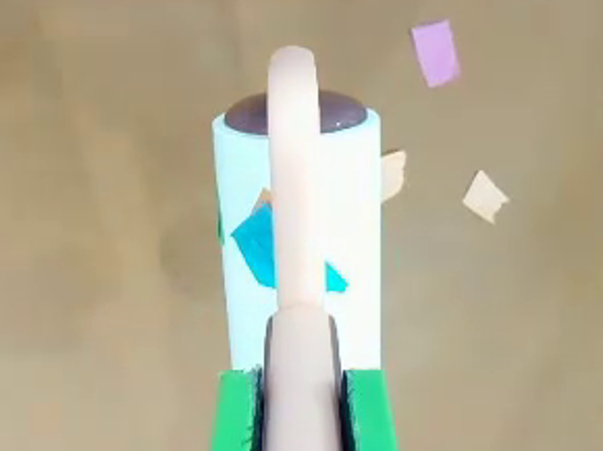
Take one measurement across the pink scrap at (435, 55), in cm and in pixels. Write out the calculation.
Actual size ≈ 3.1 cm
Endpoints: (429, 23), (442, 86)
Apparent size = √((442 - 429)² + (86 - 23)²) = 64 px
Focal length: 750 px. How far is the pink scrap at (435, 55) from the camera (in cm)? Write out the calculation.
Depth = focal length × actual size / apparent size = 750 × 3.1 / 64 = 36.3 cm
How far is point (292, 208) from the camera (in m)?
0.155
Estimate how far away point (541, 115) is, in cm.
40.2
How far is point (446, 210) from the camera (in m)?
0.373
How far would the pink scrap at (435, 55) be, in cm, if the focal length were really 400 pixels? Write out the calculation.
Depth = focal length × actual size / apparent size = 400 × 3.1 / 64 = 19.4 cm
